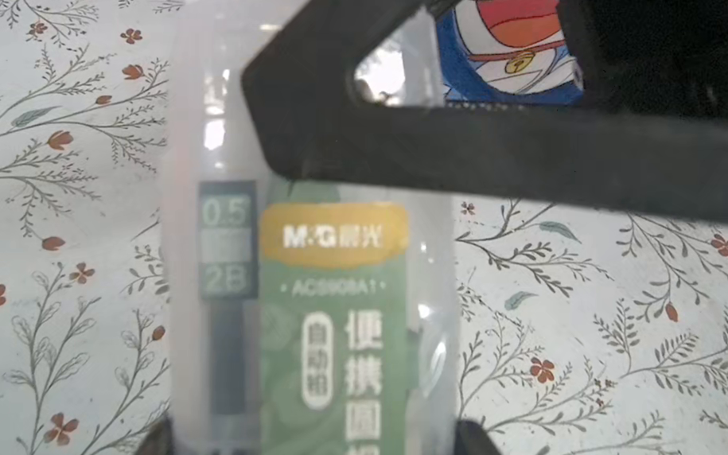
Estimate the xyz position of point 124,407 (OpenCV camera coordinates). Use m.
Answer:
(-0.113, 0.078, 0.259)

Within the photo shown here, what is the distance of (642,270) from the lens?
35.4 centimetres

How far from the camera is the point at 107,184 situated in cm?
31.7

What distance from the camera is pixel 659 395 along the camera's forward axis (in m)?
0.314

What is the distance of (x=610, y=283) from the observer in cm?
34.5

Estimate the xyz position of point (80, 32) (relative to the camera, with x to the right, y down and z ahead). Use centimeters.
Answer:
(-21.4, -13.8, 37.7)

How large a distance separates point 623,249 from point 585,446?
125 millimetres

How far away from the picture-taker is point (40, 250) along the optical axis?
289 mm

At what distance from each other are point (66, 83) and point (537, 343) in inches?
13.34

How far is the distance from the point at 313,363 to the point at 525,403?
0.809 ft

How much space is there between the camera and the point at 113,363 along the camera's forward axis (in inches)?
10.56

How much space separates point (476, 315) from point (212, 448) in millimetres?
251

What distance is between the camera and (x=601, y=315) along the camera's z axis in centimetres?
33.2

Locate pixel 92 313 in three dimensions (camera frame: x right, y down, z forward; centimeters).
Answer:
(-14.1, 4.0, 27.8)

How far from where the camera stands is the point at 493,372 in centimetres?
30.2

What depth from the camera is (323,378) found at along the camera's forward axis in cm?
7.7

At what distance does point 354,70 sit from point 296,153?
0.54 inches
